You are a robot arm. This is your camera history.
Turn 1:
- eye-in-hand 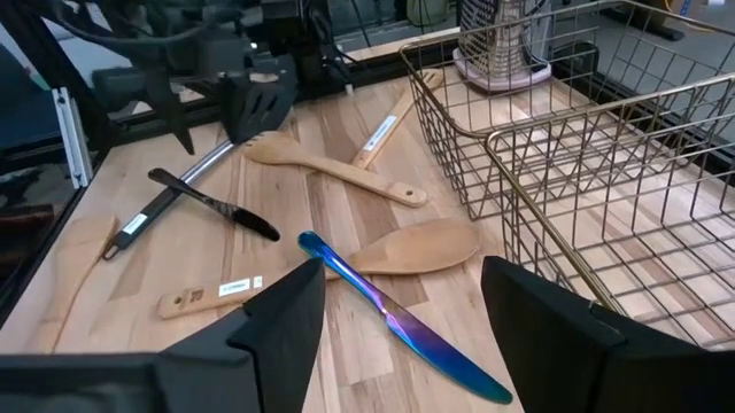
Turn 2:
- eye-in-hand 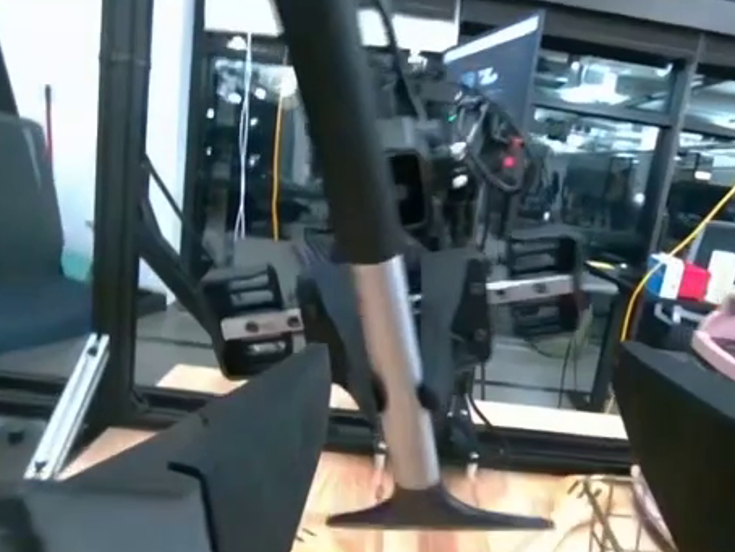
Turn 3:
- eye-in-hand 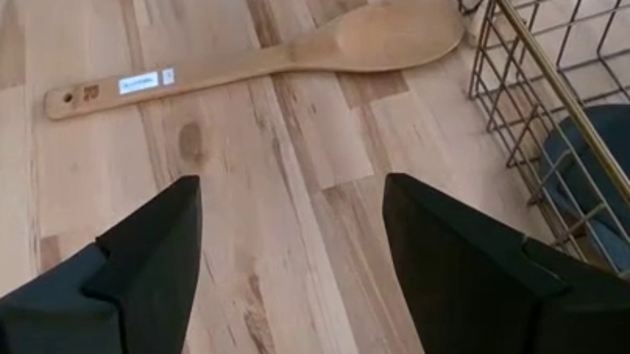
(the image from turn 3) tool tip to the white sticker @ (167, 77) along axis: 10 in
